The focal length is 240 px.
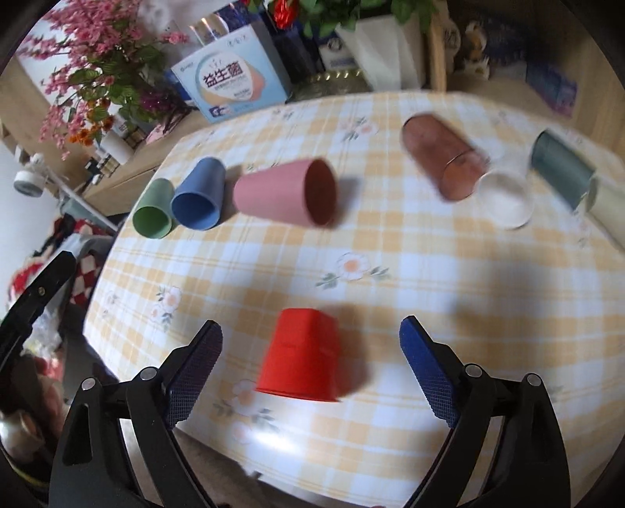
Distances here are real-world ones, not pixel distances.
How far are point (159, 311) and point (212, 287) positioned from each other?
0.101m

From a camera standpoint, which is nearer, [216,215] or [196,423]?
[196,423]

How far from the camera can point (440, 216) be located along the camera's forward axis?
0.223 m

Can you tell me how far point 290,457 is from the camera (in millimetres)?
162

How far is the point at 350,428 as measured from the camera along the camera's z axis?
16.3 cm

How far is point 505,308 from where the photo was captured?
16.2 cm

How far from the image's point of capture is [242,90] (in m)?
0.496

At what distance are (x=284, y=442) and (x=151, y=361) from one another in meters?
0.207

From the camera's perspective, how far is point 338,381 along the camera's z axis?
0.185 metres

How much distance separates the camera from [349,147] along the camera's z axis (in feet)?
1.027

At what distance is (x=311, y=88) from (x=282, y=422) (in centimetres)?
67.0

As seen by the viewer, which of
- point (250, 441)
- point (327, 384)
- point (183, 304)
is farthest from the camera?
point (183, 304)

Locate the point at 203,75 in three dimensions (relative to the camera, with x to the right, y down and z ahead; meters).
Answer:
(-0.272, -0.480, 0.447)

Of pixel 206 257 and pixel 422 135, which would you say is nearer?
pixel 422 135

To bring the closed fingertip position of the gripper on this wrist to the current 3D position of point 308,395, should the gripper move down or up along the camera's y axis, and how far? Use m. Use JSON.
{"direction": "down", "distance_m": 0.049}

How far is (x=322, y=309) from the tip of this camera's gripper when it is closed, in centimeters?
9.2

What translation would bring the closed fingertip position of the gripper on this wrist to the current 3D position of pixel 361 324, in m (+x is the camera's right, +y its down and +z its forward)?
(0.045, 0.020, 0.073)

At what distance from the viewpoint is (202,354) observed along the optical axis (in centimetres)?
8.8

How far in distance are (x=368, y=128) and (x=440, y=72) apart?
196mm

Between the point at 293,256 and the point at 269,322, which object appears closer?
the point at 269,322

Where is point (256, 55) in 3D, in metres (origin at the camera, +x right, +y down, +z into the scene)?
(-0.120, -0.468, 0.396)

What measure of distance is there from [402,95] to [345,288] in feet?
1.240

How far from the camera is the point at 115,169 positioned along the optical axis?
91.9 cm

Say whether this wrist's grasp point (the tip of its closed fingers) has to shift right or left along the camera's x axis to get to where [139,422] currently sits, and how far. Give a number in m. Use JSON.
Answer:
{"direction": "left", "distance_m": 0.049}

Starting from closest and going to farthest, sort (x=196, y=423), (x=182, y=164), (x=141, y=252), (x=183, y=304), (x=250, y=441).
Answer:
(x=250, y=441), (x=196, y=423), (x=183, y=304), (x=141, y=252), (x=182, y=164)

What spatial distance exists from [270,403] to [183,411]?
0.481ft

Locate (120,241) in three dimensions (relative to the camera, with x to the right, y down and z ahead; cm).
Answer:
(-42.4, -4.2, 42.4)
